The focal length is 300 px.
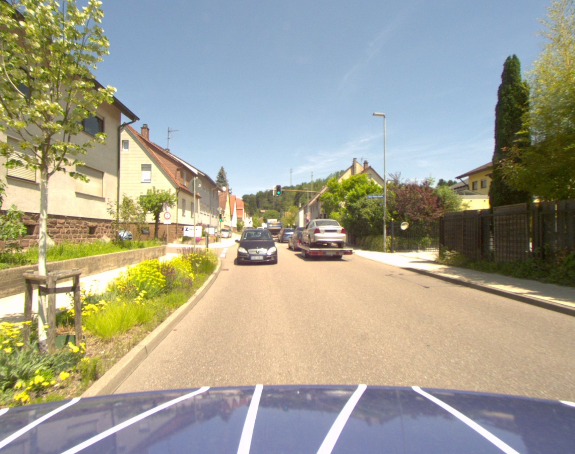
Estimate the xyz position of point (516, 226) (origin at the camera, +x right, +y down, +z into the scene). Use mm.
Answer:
(6323, 12, 9195)

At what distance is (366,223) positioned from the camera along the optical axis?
20.9m

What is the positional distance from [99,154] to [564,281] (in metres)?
9.80

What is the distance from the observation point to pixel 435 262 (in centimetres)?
1237

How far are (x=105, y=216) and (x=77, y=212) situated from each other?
2.23 metres

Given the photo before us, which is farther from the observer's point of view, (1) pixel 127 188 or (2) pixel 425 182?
(1) pixel 127 188

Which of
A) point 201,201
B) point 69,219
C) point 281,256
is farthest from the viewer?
point 201,201

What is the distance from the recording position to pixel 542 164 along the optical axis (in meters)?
8.75

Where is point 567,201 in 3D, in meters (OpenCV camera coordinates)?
(6.54, -0.59, 7.91)

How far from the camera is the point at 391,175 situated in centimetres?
1939

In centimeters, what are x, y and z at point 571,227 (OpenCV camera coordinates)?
(644, 2, 765)

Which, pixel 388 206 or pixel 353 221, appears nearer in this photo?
pixel 388 206

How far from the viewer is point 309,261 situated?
1511cm

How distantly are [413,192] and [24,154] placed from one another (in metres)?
17.8

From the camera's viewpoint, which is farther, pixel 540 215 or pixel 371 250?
pixel 371 250

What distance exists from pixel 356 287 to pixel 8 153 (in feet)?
25.9

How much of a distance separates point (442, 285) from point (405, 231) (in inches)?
349

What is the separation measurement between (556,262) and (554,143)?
2908 mm

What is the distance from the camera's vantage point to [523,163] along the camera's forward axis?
34.1 ft

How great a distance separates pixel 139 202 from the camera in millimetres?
22128

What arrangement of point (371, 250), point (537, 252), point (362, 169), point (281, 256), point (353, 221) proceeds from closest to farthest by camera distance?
point (537, 252)
point (281, 256)
point (371, 250)
point (353, 221)
point (362, 169)

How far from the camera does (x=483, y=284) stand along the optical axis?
8615 millimetres

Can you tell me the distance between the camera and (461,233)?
11.6 m
